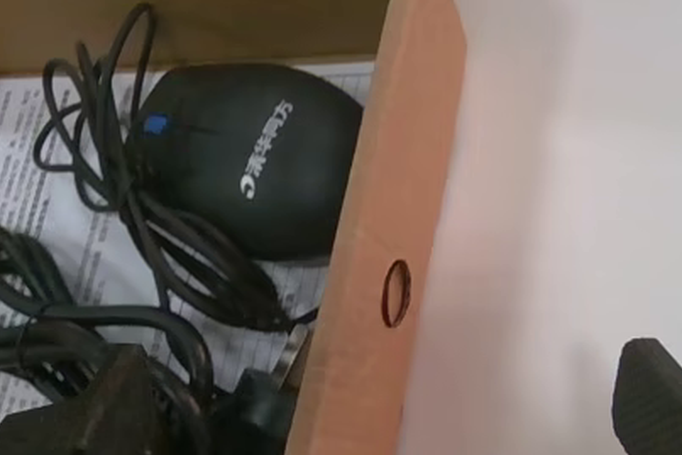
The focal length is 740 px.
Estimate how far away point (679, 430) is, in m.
0.122
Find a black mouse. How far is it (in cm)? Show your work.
Position in the image: (246, 127)
Opposite edges: (223, 230), (261, 65)
Size in pixels = sqrt((261 - 223)**2 + (230 - 65)**2) = 169 px
True size ~ 5.3 cm
Distance = focal length * true size / size in pixels = 740 * 5.3 / 169 = 23.2 cm
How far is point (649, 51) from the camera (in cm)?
20.8
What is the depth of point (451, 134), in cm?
22.6
